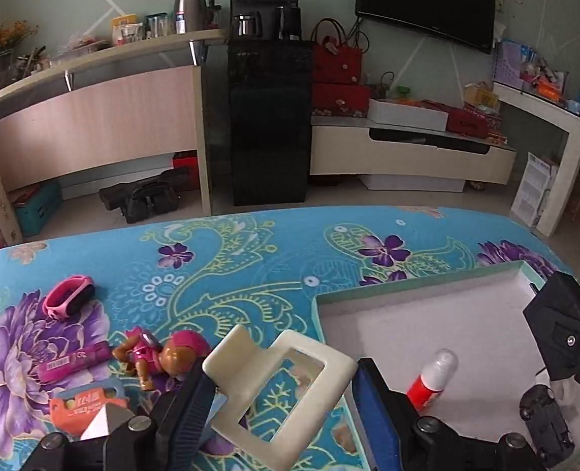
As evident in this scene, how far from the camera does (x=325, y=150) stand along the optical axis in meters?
1.327

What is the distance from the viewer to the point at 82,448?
0.055m

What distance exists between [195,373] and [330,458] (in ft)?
0.473

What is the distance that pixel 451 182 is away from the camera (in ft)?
5.250

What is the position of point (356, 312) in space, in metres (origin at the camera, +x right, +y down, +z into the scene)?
(0.064, 0.073, 0.286)

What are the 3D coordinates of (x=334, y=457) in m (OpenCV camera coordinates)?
(0.032, 0.150, 0.173)

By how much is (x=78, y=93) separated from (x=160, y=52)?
0.435 meters

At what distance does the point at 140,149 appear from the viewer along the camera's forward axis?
4.240 ft

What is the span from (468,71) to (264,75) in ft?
4.596

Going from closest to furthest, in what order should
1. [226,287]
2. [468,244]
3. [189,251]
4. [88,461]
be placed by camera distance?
[88,461] → [226,287] → [189,251] → [468,244]

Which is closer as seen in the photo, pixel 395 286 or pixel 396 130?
pixel 395 286

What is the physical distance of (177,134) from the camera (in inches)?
51.15

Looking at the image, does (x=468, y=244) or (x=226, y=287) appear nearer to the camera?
(x=226, y=287)

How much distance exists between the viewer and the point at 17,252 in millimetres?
350

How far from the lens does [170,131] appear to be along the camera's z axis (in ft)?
4.206

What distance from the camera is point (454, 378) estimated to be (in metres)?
0.221

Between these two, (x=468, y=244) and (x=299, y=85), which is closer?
(x=468, y=244)

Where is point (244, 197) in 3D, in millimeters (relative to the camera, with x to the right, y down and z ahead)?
(-197, -166, 1338)

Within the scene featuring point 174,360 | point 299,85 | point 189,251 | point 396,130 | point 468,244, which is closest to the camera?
point 174,360

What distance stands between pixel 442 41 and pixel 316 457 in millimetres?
2064

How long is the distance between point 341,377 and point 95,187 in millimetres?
1784

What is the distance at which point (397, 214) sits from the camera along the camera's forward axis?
438mm

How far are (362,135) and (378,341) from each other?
1.214 m
